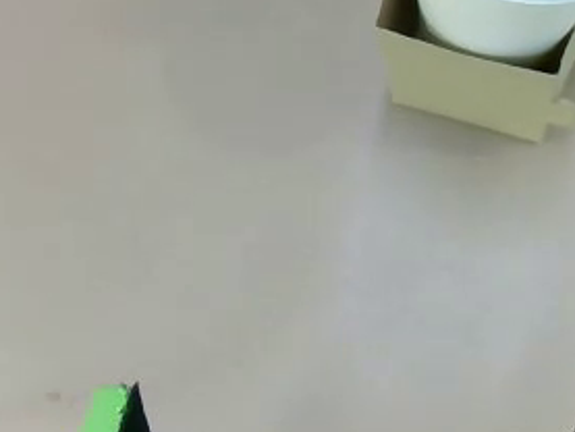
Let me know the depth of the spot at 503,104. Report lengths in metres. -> approximately 0.347 m
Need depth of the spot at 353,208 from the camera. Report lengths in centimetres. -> approximately 39.1 cm
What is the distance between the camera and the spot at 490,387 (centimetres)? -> approximately 35.6 cm
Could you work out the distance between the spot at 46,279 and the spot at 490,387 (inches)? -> approximately 10.0 in
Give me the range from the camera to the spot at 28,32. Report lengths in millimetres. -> approximately 462 mm
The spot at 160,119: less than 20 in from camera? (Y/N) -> Y
